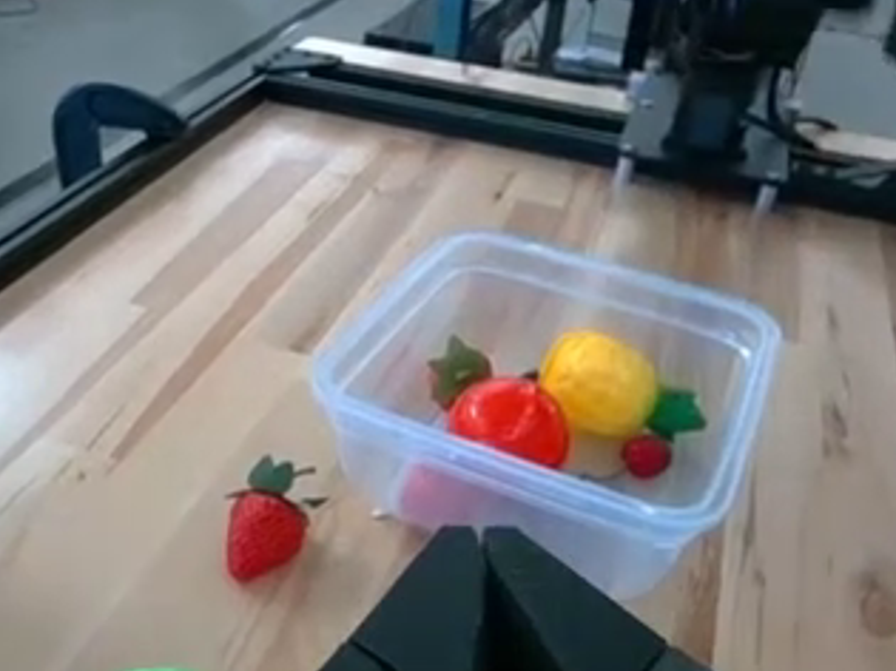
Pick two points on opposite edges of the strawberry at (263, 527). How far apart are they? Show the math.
True span ≈ 5.2 cm
Edge pixels: (239, 580), (292, 467)
Span in pixels = √((292 - 239)² + (580 - 467)²) = 125 px
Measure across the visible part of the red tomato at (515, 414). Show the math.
True span ≈ 4.9 cm
Edge pixels: (461, 395), (568, 434)
Span in pixels = √((568 - 461)² + (434 - 395)²) = 114 px
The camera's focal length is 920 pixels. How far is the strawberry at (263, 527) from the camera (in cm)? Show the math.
Depth = focal length · true span / span in pixels = 920 · 5.2 / 125 = 38.3 cm
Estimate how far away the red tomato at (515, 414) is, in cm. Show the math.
Depth = focal length · true span / span in pixels = 920 · 4.9 / 114 = 39.5 cm
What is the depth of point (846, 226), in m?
0.67
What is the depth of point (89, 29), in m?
3.64
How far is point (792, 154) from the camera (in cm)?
69.8
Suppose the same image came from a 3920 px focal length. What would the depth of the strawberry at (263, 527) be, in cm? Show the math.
Depth = focal length · true span / span in pixels = 3920 · 5.2 / 125 = 163.1 cm
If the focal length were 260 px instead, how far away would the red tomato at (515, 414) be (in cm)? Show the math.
Depth = focal length · true span / span in pixels = 260 · 4.9 / 114 = 11.2 cm
